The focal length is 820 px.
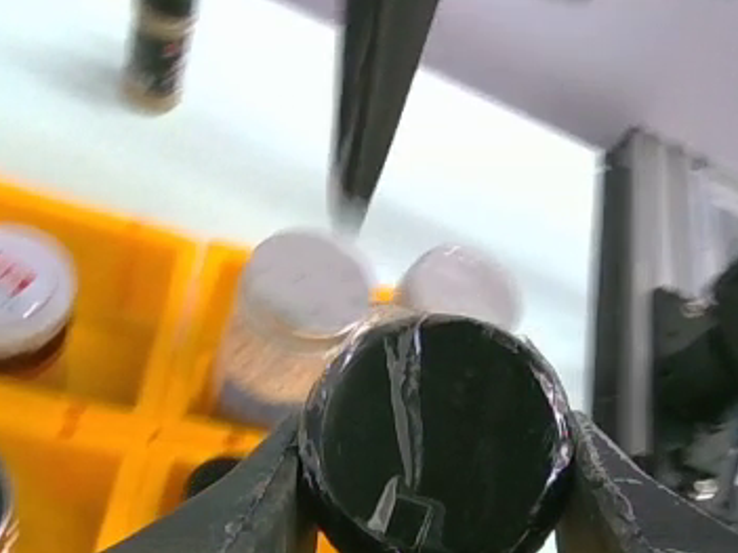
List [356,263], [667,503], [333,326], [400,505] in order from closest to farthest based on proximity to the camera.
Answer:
[667,503]
[400,505]
[333,326]
[356,263]

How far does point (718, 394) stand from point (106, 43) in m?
0.511

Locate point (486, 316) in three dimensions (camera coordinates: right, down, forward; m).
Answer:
(0.057, 0.019, 0.392)

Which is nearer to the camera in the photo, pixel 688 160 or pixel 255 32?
pixel 255 32

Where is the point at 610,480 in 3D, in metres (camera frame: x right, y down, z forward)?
(0.032, 0.027, 0.103)

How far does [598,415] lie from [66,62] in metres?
0.454

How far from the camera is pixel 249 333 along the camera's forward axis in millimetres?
369

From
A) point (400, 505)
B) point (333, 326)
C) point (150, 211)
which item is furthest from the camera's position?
point (150, 211)

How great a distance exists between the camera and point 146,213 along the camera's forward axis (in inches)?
21.76

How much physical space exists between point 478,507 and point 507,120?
672 mm

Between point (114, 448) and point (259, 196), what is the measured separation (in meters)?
0.262

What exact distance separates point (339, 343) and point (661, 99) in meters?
0.549

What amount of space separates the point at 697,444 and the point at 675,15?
1.265 ft

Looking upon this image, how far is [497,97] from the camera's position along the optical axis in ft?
2.659

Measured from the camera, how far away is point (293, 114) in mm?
657

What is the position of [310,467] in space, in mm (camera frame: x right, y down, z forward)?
(-8, 28, 118)

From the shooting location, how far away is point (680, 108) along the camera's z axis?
0.785 meters

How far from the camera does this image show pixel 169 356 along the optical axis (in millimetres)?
407

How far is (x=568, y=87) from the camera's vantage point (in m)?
0.791

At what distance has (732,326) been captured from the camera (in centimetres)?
52.2

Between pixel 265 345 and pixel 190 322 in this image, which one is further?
pixel 190 322

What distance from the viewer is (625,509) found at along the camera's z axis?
3.67 inches
